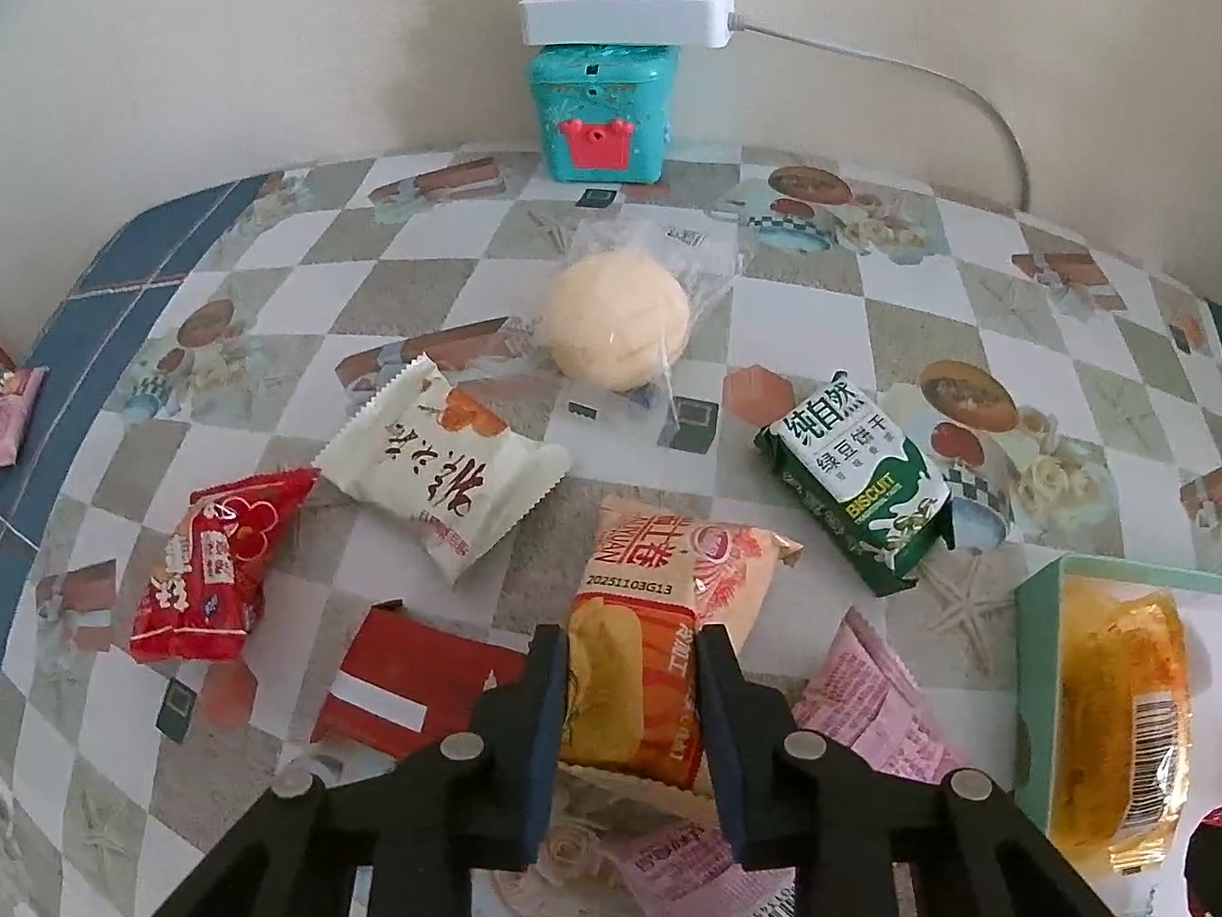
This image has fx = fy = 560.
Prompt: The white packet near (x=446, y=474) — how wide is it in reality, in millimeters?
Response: Something like 51 mm.

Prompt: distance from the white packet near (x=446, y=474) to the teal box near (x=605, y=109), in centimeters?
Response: That's roughly 22 cm.

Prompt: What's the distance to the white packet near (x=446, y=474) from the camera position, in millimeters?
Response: Somewhere near 187 mm.

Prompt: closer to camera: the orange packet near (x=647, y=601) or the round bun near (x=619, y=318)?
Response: The orange packet, it seems.

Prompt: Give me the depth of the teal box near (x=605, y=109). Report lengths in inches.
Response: Its depth is about 10 in.

